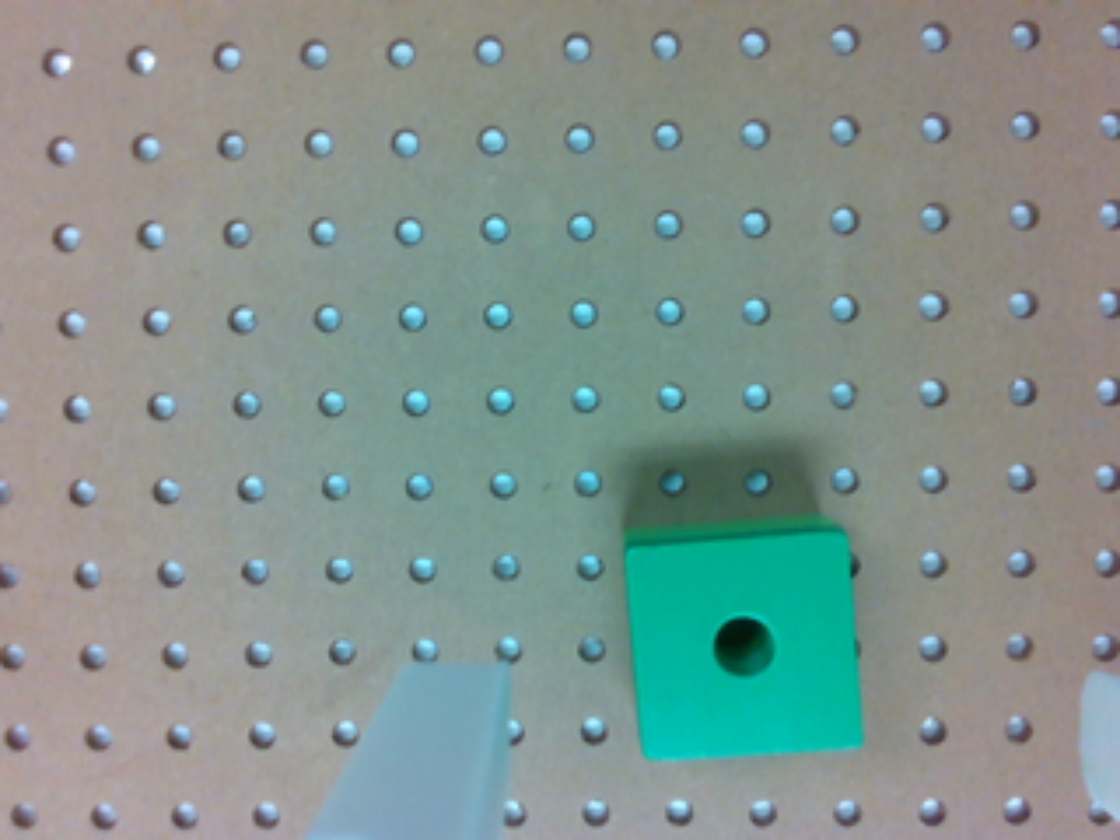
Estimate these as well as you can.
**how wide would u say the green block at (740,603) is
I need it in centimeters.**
Just about 5.8 cm.

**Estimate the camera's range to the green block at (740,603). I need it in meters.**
About 0.290 m.

